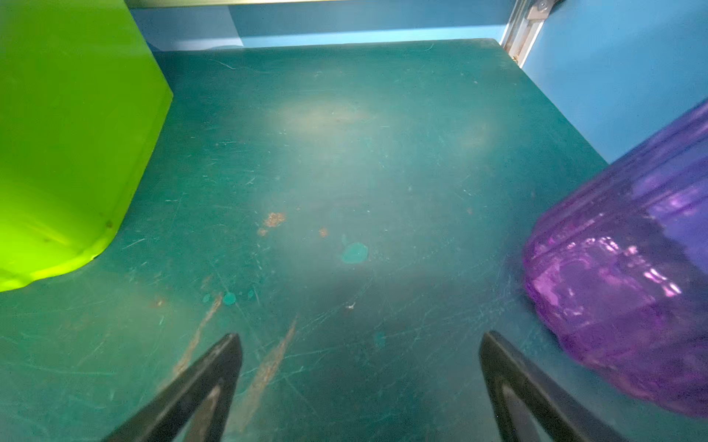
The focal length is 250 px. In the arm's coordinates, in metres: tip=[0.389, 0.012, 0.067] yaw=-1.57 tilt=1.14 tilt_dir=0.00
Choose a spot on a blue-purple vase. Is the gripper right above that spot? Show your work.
Blue-purple vase: pixel (628, 267)
Going straight down, the gripper lands at: (352, 366)
Offset right in the picture ≈ 0.108 m
Offset up in the picture ≈ 0.021 m
Picture right, in the arm's axes = (cos(yaw), sin(yaw)) = (cos(-1.57), sin(-1.57)) = (0.001, -1.000)
Picture up, in the arm's axes = (-sin(yaw), cos(yaw)) = (1.000, 0.001)
Move = offset right × picture right + offset up × picture up = 0.108 × (0.001, -1.000) + 0.021 × (1.000, 0.001) = (0.021, -0.108) m
New position = tip + move = (0.389, 0.012) + (0.021, -0.108) = (0.410, -0.096) m
Distance to move = √(0.021² + (-0.108)²) = 0.110 m
Lined up (within 0.02 m)? 0.110 ≥ 0.02, so no
